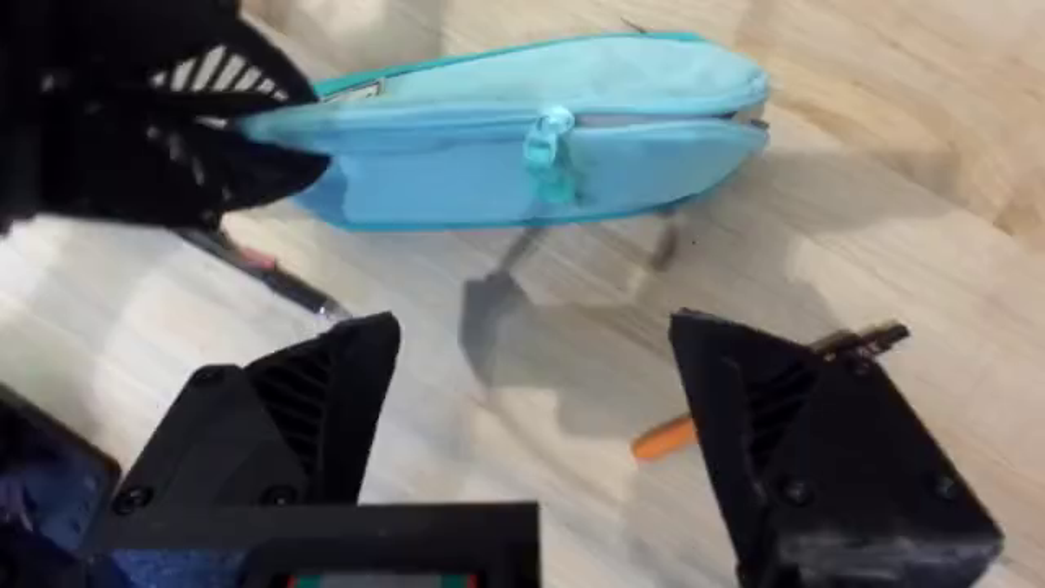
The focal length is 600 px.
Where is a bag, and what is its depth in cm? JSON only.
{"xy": [578, 129], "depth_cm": 21.7}
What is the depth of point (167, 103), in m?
0.209
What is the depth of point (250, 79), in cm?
24.0
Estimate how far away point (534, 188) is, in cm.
24.1
